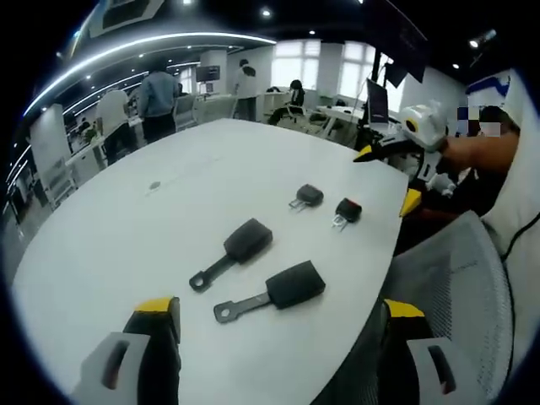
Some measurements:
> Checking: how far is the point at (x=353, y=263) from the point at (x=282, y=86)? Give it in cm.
470.0 cm
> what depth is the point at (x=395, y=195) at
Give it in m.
0.466 m
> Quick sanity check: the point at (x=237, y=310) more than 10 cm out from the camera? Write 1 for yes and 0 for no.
1
